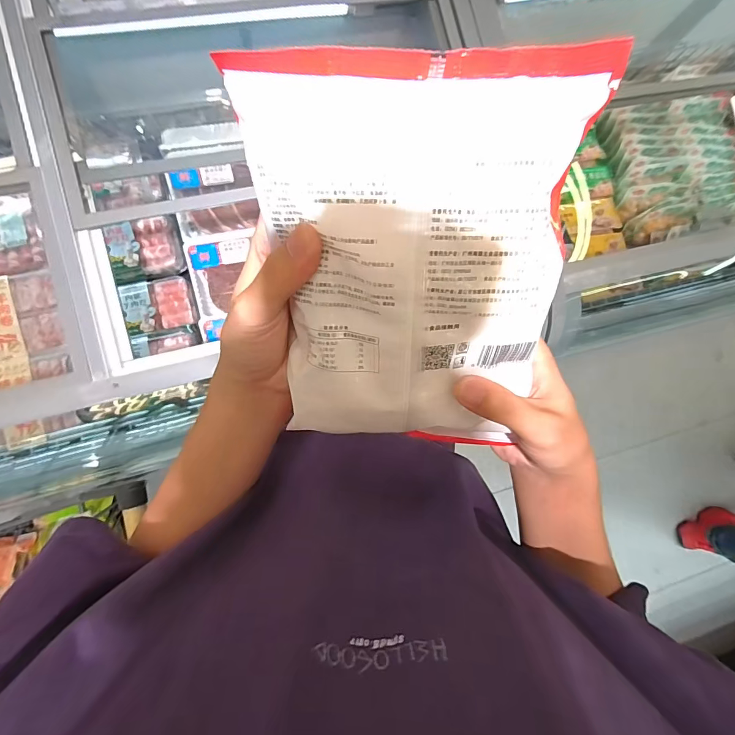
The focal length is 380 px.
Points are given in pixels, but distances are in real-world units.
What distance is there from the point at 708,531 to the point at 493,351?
1957 mm

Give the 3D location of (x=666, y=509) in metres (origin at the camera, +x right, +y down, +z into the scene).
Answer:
(1.258, 0.596, 1.608)

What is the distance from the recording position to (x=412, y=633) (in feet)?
0.687

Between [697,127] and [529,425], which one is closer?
[529,425]

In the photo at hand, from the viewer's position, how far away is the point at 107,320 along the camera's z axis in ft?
1.909

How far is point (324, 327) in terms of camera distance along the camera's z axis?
0.708 ft

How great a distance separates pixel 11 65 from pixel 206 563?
795 mm

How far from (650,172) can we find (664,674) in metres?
1.343

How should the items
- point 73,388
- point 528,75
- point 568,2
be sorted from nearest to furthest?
point 528,75
point 73,388
point 568,2

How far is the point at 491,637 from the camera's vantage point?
0.204 meters

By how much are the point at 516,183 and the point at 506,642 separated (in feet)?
0.752

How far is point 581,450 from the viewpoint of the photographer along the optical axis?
0.260m

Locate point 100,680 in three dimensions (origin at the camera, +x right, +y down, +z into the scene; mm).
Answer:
(-136, 159, 195)

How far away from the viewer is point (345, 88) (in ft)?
0.539

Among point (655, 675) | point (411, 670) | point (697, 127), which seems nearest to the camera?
point (411, 670)

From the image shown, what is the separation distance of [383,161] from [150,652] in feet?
0.909

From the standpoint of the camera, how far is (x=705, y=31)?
3.291 ft

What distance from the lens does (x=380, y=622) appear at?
0.213 metres

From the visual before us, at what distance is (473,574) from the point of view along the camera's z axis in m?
0.244

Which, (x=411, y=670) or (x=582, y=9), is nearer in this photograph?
(x=411, y=670)

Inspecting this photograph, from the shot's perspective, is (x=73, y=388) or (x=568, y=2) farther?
(x=568, y=2)

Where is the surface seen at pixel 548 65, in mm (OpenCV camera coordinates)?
(79, -132, 167)

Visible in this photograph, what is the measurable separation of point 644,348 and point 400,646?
174.8cm
